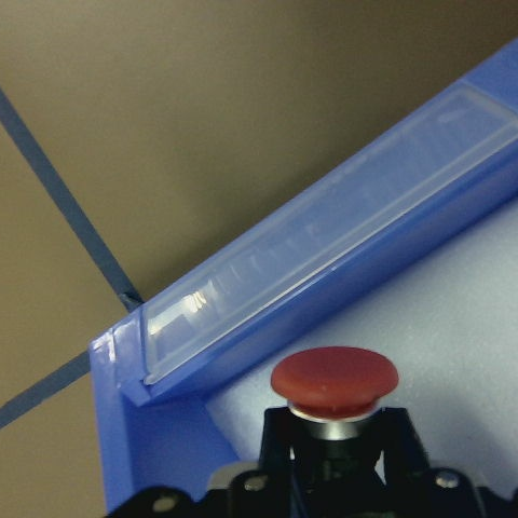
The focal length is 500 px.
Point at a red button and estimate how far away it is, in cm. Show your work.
Position in the image: (326, 382)
Edges: (271, 382), (397, 382)
Size in pixels = 397 - 271 = 126 px
Physical size ≈ 3.7 cm
Distance = focal length × physical size / size in pixels = 500 × 3.7 / 126 = 14.7 cm
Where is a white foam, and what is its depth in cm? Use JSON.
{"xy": [507, 331], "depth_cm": 21.1}
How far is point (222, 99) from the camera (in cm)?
22.9
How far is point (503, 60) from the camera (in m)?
0.172
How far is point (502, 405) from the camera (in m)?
0.215
